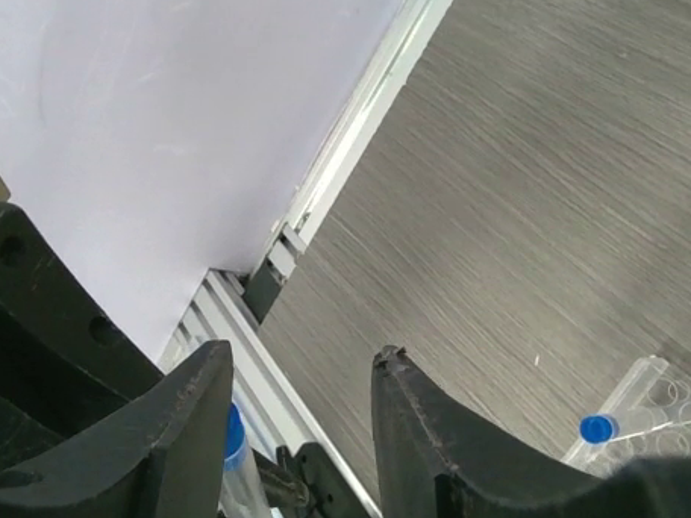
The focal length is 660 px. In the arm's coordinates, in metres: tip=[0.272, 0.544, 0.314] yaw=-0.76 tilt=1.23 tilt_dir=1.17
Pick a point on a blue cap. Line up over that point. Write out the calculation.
Blue cap: at (597, 424)
Where the gripper would land: (682, 385)
Gap right in the image ≈ -0.017 m
Gap up in the image ≈ -0.019 m
Image right, in the arm's axes = (cos(yaw), sin(yaw)) = (cos(-0.76), sin(-0.76)) = (0.725, -0.689)
Image up, in the arm's axes = (-sin(yaw), cos(yaw)) = (0.689, 0.725)
Move = gap right · image right + gap up · image up = -0.017 · (0.725, -0.689) + (-0.019) · (0.689, 0.725) = (-0.025, -0.002) m
Target = tip + move = (0.272, 0.544) + (-0.025, -0.002) = (0.247, 0.542) m
Length of the move = √((-0.025)² + (-0.002)²) = 0.025 m
Lined up before the move (within 0.02 m)? 0.025 ≥ 0.02, so no
